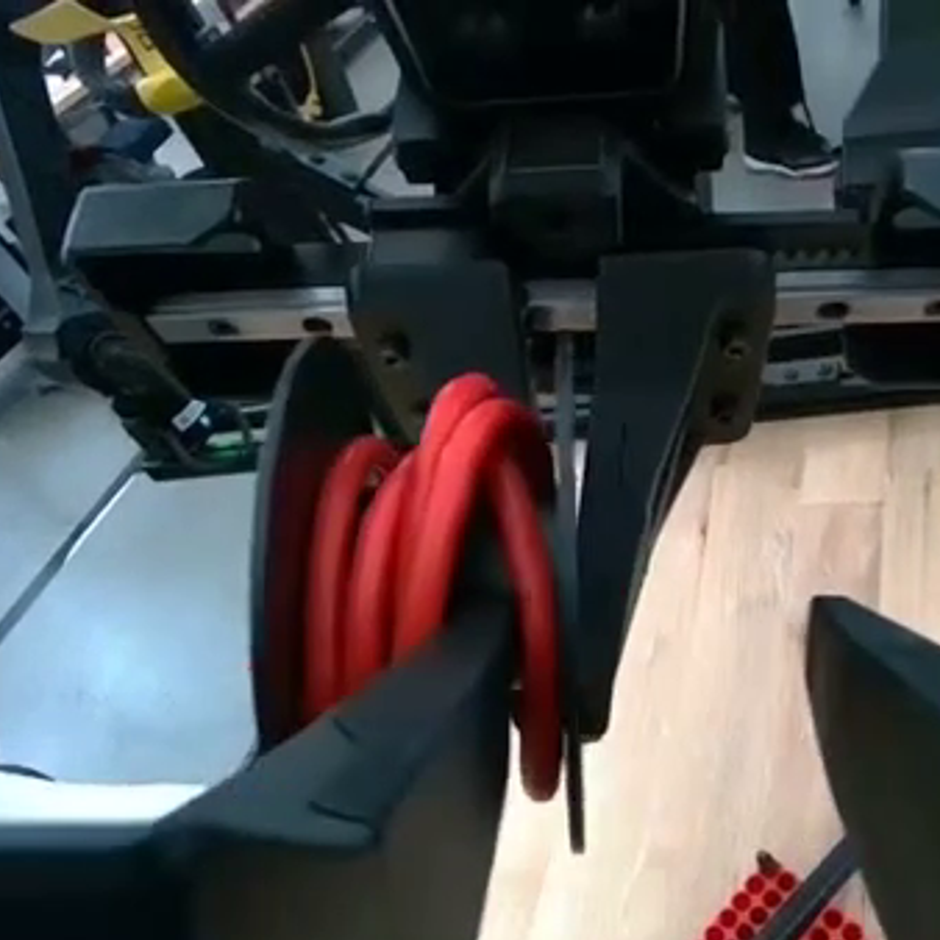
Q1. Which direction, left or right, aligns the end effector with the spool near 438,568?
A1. left

